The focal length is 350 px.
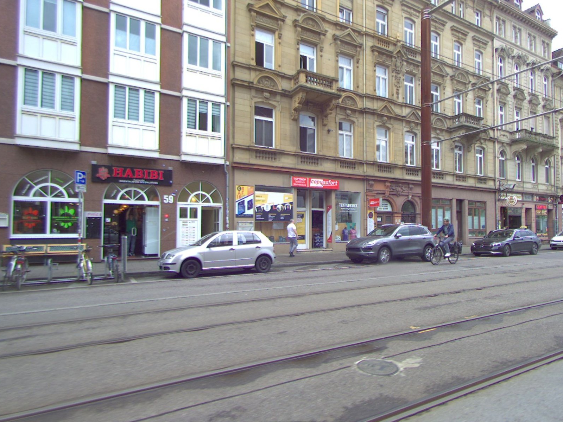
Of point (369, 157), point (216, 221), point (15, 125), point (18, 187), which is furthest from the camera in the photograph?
point (369, 157)

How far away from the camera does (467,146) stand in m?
25.0

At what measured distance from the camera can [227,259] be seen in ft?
37.6

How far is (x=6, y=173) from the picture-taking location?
12875 mm

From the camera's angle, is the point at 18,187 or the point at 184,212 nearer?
the point at 18,187

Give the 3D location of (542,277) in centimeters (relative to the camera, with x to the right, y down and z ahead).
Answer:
(702, 171, 890)

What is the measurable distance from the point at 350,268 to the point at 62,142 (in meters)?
11.4

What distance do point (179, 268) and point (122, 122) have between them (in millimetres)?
6901

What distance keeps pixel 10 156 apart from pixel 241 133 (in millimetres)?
8894

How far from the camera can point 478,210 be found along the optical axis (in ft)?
86.4

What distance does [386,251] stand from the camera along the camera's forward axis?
14.5 m

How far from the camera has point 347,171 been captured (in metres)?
19.7

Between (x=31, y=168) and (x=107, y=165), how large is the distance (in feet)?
8.12

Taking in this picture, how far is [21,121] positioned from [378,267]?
44.2ft

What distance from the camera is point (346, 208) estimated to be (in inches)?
786

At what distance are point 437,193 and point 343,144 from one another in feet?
27.4

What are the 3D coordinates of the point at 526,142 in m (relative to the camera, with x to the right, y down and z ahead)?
(20.54, -5.55, 27.88)

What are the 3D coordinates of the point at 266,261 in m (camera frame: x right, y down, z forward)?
(-0.50, 1.69, 12.16)

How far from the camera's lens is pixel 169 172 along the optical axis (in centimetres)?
1530

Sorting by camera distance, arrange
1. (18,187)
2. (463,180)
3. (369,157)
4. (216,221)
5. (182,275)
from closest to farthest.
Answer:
(182,275), (18,187), (216,221), (369,157), (463,180)

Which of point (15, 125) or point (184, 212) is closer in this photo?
point (15, 125)

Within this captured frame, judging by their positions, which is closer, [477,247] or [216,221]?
[216,221]

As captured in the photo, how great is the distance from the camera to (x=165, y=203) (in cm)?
1530
